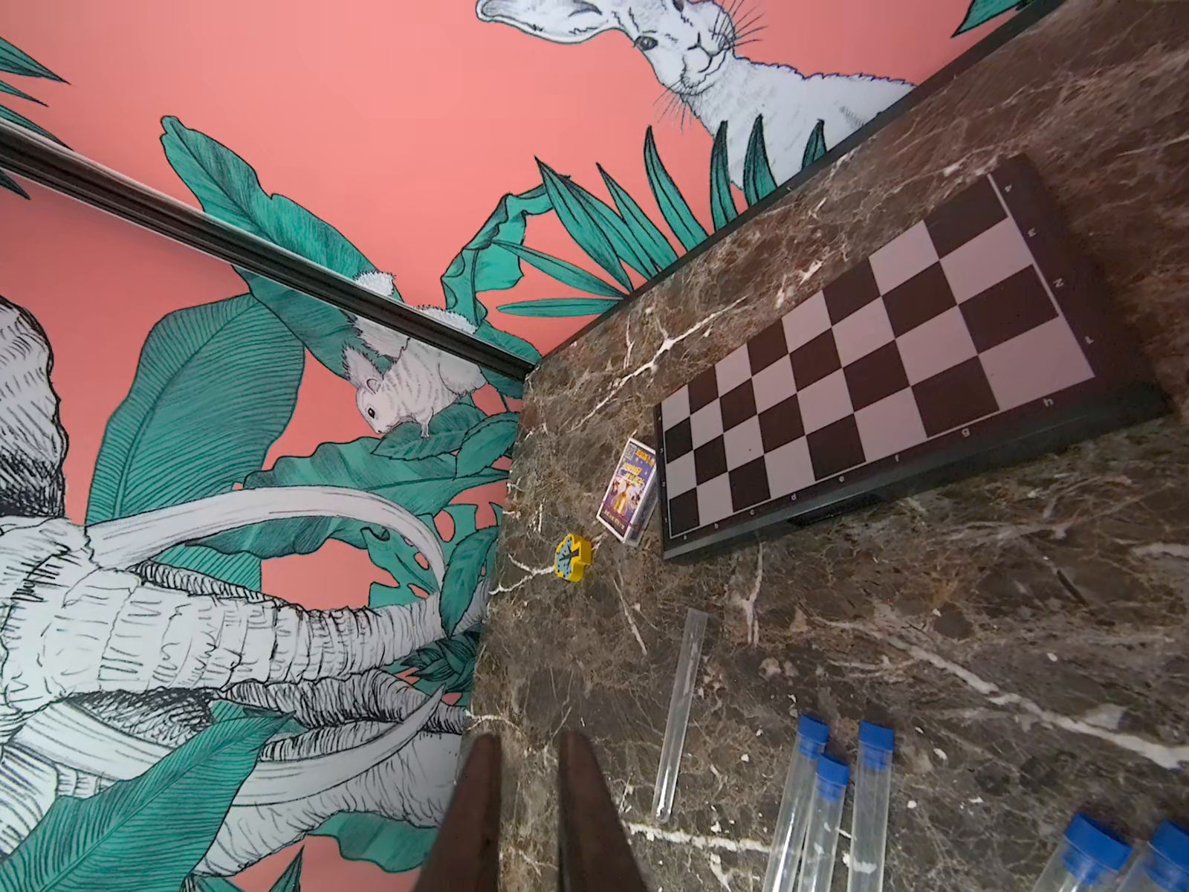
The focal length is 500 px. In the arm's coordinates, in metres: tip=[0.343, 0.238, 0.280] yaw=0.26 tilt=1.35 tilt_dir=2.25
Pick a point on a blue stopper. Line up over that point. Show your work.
Blue stopper: at (1097, 852)
Where the gripper would land: (1115, 807)
Offset right in the image ≈ -0.010 m
Offset up in the image ≈ -0.014 m
Image right, in the arm's axes = (cos(yaw), sin(yaw)) = (cos(0.26), sin(0.26)) = (0.966, 0.257)
Image up, in the arm's axes = (-sin(yaw), cos(yaw)) = (-0.257, 0.966)
Move = offset right × image right + offset up × image up = -0.010 × (0.966, 0.257) + (-0.014) × (-0.257, 0.966) = (-0.006, -0.016) m
Target = tip + move = (0.343, 0.238) + (-0.006, -0.016) = (0.337, 0.222) m
Distance to move = √((-0.006)² + (-0.016)²) = 0.017 m
Lined up before the move (within 0.02 m)? 0.017 < 0.02, so yes
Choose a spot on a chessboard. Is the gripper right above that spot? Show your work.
Chessboard: at (959, 357)
Where the gripper would land: (1115, 807)
Offset right in the image ≈ 0.043 m (as if seen from straight overhead; perspective puts the point's pixel left of the landing spot)
Offset up in the image ≈ 0.182 m
Image right, in the arm's axes = (cos(yaw), sin(yaw)) = (cos(0.26), sin(0.26)) = (0.966, 0.257)
Image up, in the arm's axes = (-sin(yaw), cos(yaw)) = (-0.257, 0.966)
Move = offset right × image right + offset up × image up = 0.043 × (0.966, 0.257) + 0.182 × (-0.257, 0.966) = (-0.005, 0.187) m
Target = tip + move = (0.343, 0.238) + (-0.005, 0.187) = (0.338, 0.425) m
Distance to move = √((-0.005)² + 0.187²) = 0.187 m
Lined up (within 0.02 m)? 0.187 ≥ 0.02, so no
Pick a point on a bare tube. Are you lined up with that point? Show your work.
Bare tube: at (695, 621)
Where the gripper would land: (1115, 807)
Offset right in the image ≈ -0.186 m
Offset up in the image ≈ 0.125 m
Image right, in the arm's axes = (cos(yaw), sin(yaw)) = (cos(0.26), sin(0.26)) = (0.966, 0.257)
Image up, in the arm's axes = (-sin(yaw), cos(yaw)) = (-0.257, 0.966)
Move = offset right × image right + offset up × image up = -0.186 × (0.966, 0.257) + 0.125 × (-0.257, 0.966) = (-0.212, 0.073) m
Target = tip + move = (0.343, 0.238) + (-0.212, 0.073) = (0.131, 0.311) m
Distance to move = √((-0.212)² + 0.073²) = 0.224 m
Lined up (within 0.02 m)? 0.224 ≥ 0.02, so no
